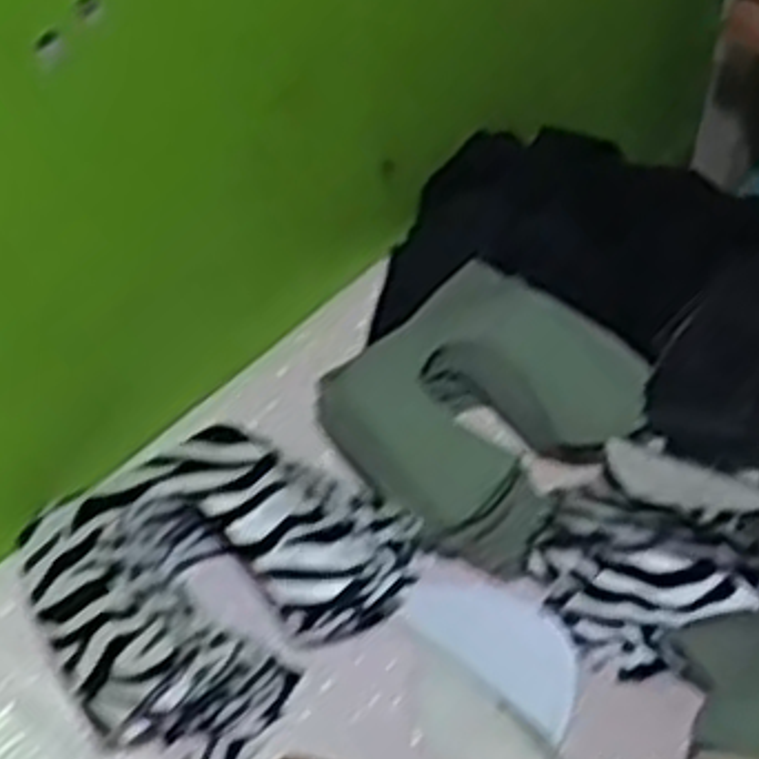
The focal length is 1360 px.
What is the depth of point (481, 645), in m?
0.694
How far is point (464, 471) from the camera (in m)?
0.746
